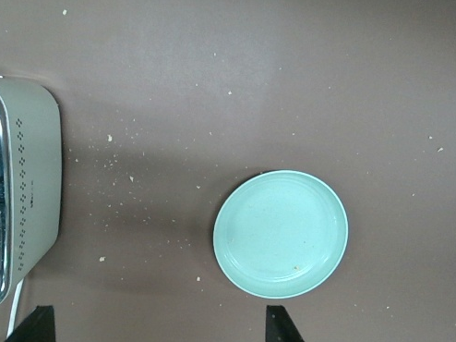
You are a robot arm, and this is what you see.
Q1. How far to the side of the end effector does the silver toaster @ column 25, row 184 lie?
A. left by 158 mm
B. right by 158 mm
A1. A

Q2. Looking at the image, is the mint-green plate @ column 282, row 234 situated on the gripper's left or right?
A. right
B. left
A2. A

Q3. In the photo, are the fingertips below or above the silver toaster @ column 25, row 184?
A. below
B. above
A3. A

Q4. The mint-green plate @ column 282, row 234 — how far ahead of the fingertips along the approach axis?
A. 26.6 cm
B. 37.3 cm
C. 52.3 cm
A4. B

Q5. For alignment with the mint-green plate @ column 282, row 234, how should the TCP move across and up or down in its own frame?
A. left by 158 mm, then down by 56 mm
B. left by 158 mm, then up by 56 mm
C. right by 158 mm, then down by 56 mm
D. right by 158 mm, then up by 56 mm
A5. C

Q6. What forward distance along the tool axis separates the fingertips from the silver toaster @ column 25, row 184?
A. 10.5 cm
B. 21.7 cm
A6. B

